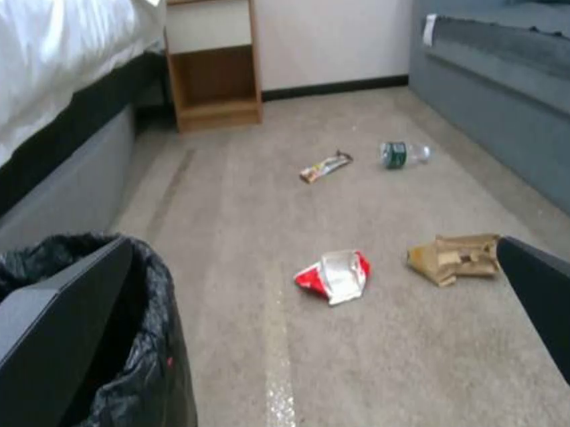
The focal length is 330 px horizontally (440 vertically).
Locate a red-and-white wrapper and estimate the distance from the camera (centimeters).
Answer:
(334, 276), 66.9 centimeters

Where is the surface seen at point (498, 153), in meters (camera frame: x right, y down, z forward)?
(0.678, -0.144, 1.045)

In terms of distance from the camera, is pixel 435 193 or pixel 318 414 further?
pixel 435 193

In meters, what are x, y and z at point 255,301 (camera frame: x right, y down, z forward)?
(-0.060, 0.136, 0.678)

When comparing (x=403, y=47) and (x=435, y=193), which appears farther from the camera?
(x=403, y=47)

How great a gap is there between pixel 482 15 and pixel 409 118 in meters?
0.378

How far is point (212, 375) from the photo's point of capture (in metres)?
0.553

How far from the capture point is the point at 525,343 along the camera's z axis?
0.549 m

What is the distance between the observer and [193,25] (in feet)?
4.562

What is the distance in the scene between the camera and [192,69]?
171.8cm

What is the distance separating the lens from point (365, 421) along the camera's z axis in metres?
0.472

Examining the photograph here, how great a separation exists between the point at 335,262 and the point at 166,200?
620mm

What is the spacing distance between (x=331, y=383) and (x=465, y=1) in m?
1.567

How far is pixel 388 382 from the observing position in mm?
517

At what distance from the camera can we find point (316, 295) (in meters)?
0.678

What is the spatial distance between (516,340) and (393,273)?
0.230m

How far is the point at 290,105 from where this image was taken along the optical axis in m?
1.750

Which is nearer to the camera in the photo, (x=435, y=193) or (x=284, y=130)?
(x=435, y=193)
